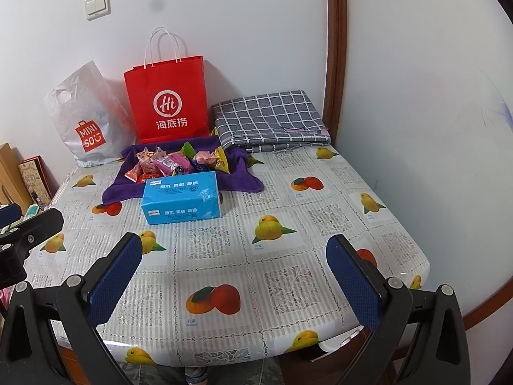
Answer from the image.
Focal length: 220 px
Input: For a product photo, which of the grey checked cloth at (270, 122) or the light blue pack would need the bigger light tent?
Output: The grey checked cloth.
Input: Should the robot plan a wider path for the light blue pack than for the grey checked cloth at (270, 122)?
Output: No.
